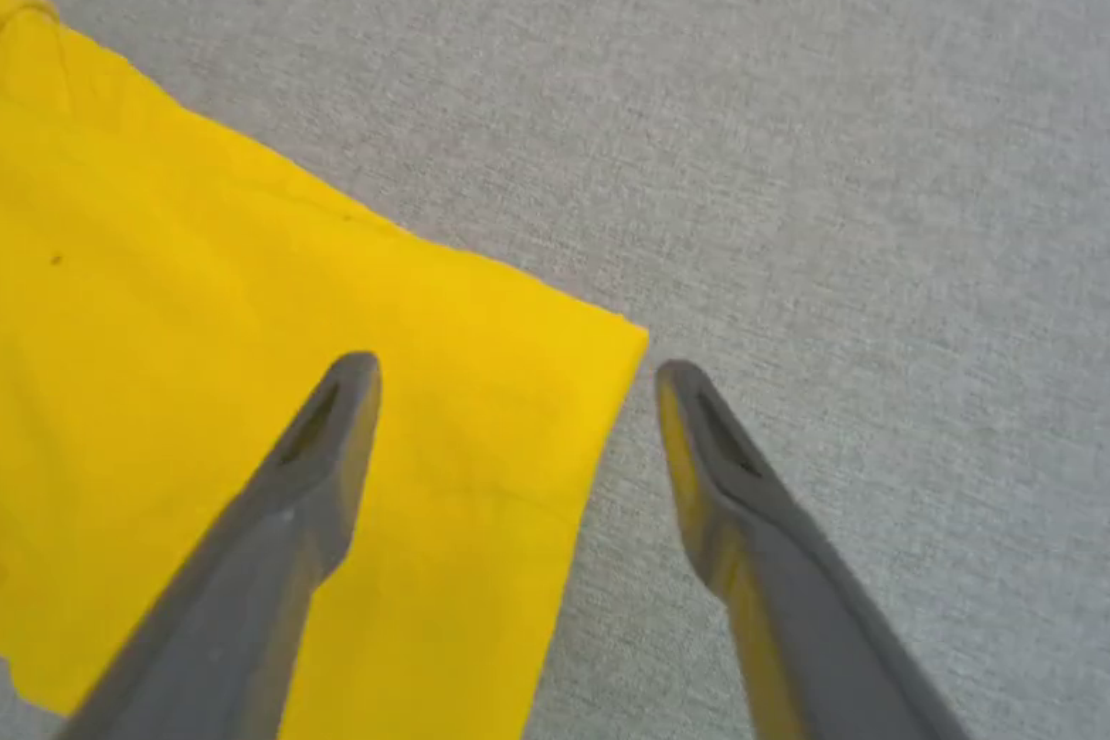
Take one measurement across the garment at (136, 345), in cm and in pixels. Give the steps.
Actual size ≈ 14.2 cm
Endpoints: (11, 672), (220, 128)
Apparent size = √((220 − 11)² + (672 − 128)²) = 583 px
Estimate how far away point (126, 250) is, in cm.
16.0
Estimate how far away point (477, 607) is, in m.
0.150
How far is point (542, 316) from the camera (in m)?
0.162
